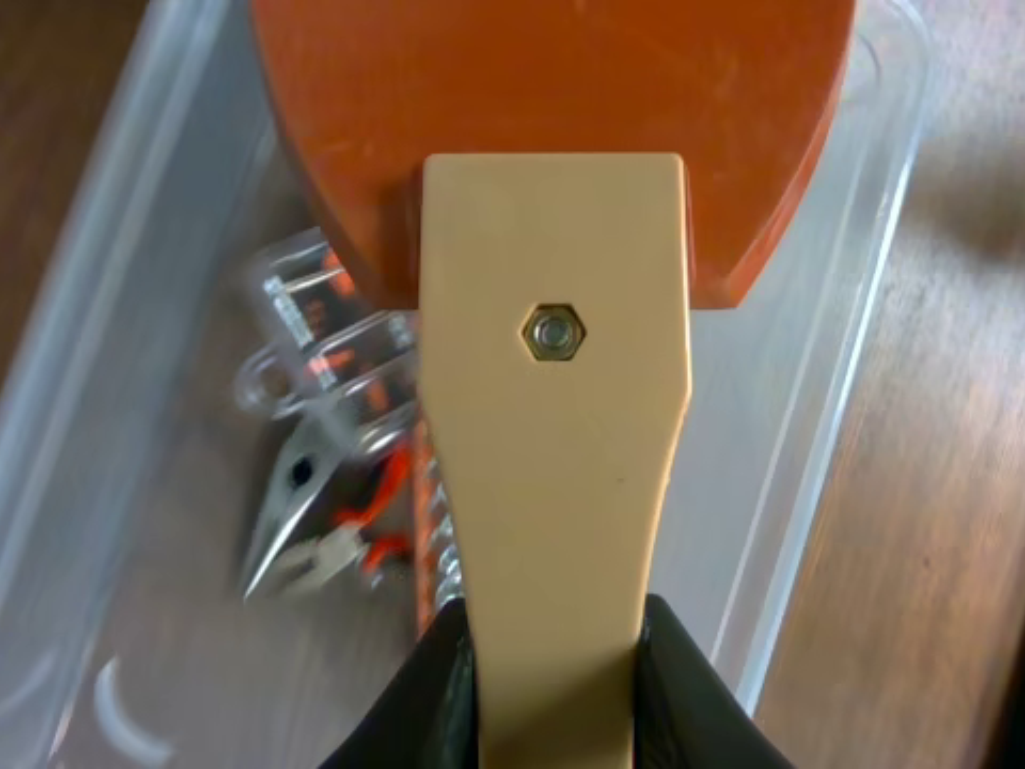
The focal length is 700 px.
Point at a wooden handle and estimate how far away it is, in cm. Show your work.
Pixel: (552, 227)
Endpoints: (440, 461), (669, 461)
Apparent span = 669 − 440 = 229 px
Real span ≈ 2.6 cm
Depth = focal length × real span / apparent span = 700 × 2.6 / 229 = 7.9 cm
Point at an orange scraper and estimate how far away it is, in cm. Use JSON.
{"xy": [556, 148], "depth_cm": 8.3}
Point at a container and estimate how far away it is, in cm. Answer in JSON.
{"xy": [97, 658], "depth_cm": 22.4}
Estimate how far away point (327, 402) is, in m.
0.228
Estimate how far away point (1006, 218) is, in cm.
34.6
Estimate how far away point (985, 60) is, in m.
0.337
